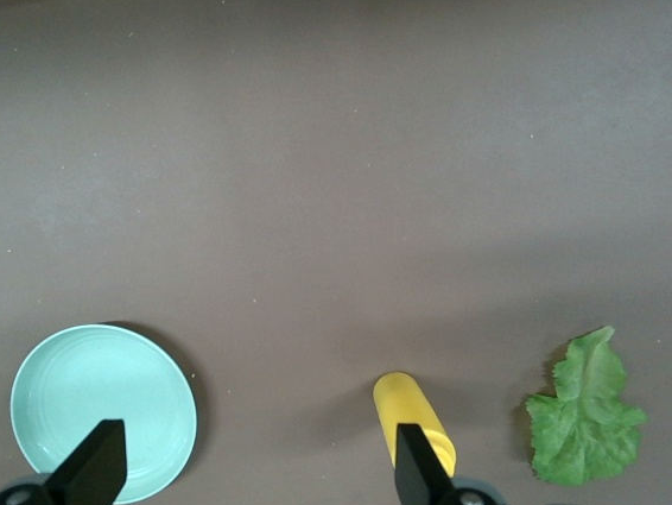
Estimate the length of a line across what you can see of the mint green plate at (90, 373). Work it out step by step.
Actual span ≈ 19.7 cm
Edges: (18, 374), (193, 445)
Span in pixels = sqrt((193 - 18)^2 + (445 - 374)^2) = 189 px
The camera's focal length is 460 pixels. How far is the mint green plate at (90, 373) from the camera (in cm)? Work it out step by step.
Distance from the camera = focal length * actual span / span in pixels = 460 * 19.7 / 189 = 47.9 cm
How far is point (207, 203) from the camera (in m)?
0.47
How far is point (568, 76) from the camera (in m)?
0.43
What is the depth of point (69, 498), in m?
0.11
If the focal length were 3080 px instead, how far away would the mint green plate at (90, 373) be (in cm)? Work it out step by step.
Distance from the camera = focal length * actual span / span in pixels = 3080 * 19.7 / 189 = 321.0 cm
